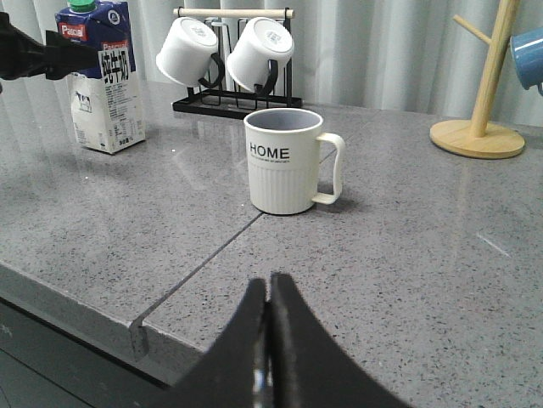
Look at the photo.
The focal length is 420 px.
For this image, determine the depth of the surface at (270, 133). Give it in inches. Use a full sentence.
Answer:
From the lens, the surface at (270, 133) is about 15.8 in away.
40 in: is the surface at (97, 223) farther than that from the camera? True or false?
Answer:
false
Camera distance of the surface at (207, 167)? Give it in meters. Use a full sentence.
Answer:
In this image, the depth of the surface at (207, 167) is roughly 0.572 m.
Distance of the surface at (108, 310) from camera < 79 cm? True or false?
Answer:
true
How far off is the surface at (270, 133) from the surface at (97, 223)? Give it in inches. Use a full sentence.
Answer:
A string stretched from the surface at (97, 223) to the surface at (270, 133) would measure 8.2 in.
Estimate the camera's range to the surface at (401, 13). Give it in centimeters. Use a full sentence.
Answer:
Along the camera's viewing axis, the surface at (401, 13) is 71.9 cm out.
